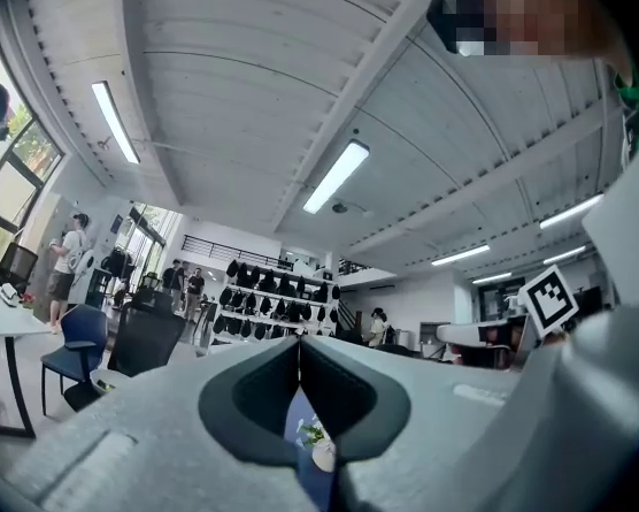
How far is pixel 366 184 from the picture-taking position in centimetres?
222.3

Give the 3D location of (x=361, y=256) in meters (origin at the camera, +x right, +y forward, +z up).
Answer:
(1.064, 4.371, -0.002)

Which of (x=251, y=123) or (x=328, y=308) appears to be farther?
(x=328, y=308)

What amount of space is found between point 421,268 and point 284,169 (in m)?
4.46

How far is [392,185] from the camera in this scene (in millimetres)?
2184

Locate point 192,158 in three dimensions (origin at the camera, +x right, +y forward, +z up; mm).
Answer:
(-1713, 1809, 1345)

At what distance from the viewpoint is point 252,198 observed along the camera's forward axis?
2.68 metres

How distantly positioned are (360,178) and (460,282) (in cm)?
517.8

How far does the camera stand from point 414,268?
474.5 cm

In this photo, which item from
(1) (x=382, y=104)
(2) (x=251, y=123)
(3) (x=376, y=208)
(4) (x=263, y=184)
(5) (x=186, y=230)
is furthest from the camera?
(5) (x=186, y=230)

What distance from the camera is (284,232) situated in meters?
3.60

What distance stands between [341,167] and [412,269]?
4.25m

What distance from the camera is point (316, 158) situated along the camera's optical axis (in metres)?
1.66

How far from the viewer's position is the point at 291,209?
9.646 ft

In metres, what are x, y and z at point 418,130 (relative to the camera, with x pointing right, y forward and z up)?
(1.014, 1.387, 1.224)

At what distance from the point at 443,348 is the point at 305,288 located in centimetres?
409.4

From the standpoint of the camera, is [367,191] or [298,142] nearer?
[298,142]

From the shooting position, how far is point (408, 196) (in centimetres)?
232.8

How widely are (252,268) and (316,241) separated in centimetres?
174.5

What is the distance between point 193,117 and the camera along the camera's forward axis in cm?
126.7

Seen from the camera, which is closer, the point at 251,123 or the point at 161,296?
the point at 161,296

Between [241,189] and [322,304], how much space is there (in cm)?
236.1

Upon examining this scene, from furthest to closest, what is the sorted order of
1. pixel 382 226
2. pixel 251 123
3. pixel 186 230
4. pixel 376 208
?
pixel 186 230 → pixel 382 226 → pixel 376 208 → pixel 251 123
